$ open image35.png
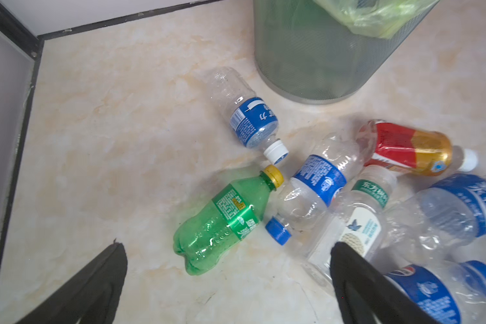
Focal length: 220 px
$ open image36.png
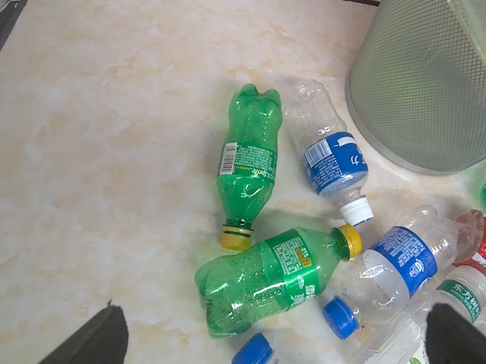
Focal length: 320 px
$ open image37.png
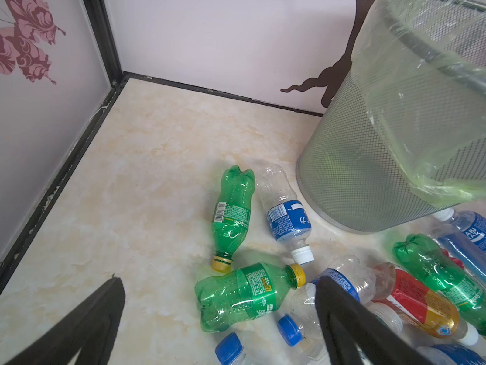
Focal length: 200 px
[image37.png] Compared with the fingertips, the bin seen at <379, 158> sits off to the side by 21.4 centimeters right.
